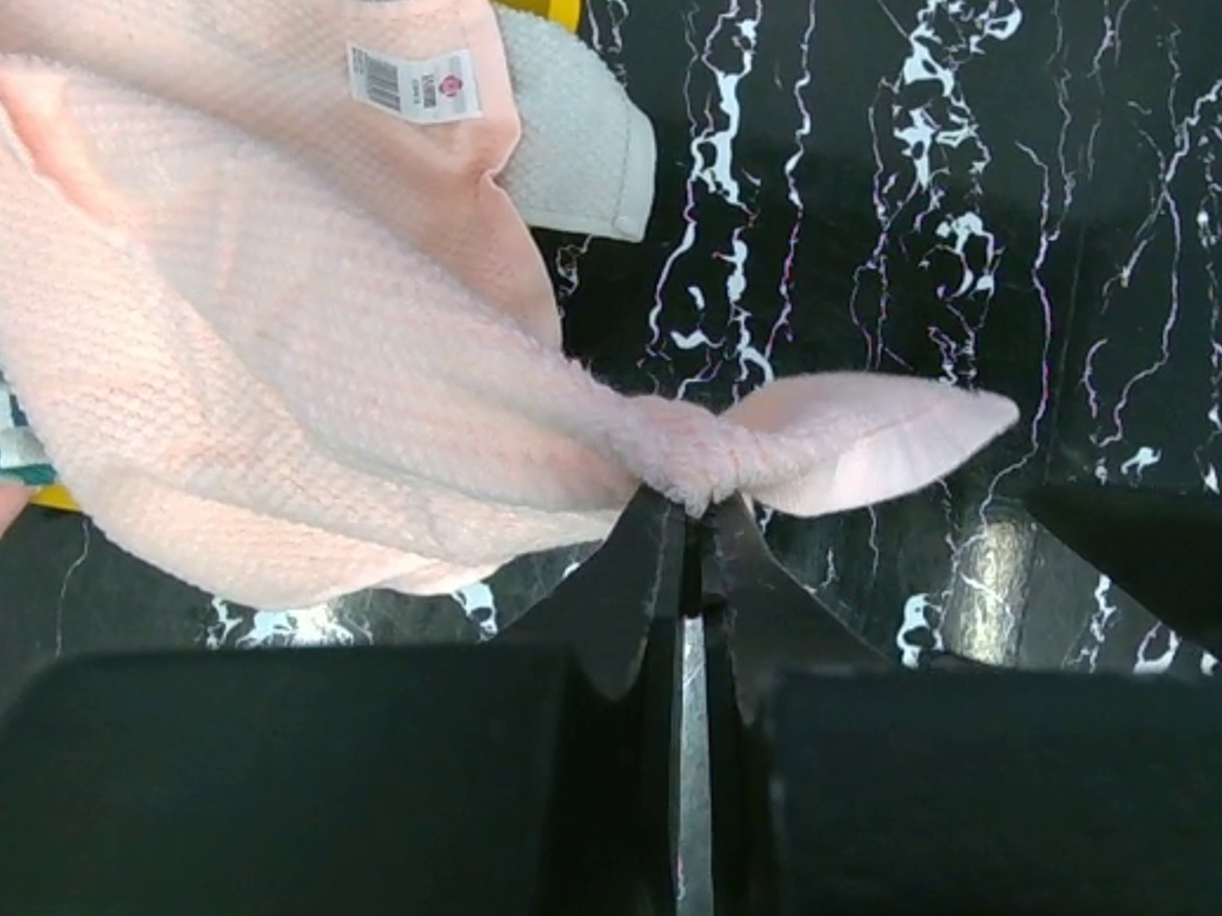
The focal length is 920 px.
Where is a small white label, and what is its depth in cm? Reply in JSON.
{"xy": [427, 90], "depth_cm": 34.9}
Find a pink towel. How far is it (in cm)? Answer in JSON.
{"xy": [165, 260], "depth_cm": 20.4}
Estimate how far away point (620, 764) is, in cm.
5.1
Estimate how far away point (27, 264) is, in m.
0.212
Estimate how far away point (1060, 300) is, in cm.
46.7
